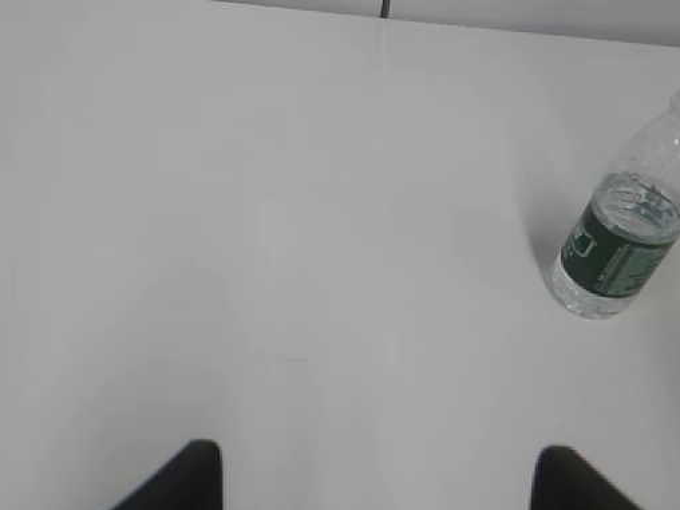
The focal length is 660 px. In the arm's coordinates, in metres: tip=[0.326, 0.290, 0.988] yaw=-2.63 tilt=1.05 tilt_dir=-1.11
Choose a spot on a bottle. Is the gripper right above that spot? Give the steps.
Bottle: at (627, 228)
Going straight down, the gripper lands: below the image
Offset right in the image ≈ 0.151 m
Offset up in the image ≈ 0.214 m
Image right, in the arm's axes = (cos(yaw), sin(yaw)) = (cos(-2.63), sin(-2.63)) = (-0.872, -0.490)
Image up, in the arm's axes = (-sin(yaw), cos(yaw)) = (0.490, -0.872)
Move = offset right * image right + offset up * image up = 0.151 * (-0.872, -0.490) + 0.214 * (0.490, -0.872) = (-0.027, -0.261) m
Goal = tip + move = (0.326, 0.290) + (-0.027, -0.261) = (0.299, 0.029) m
Distance to move = sqrt((-0.027)^2 + (-0.261)^2) = 0.262 m
Lined up (within 0.02 m)? 0.262 >= 0.02, so no
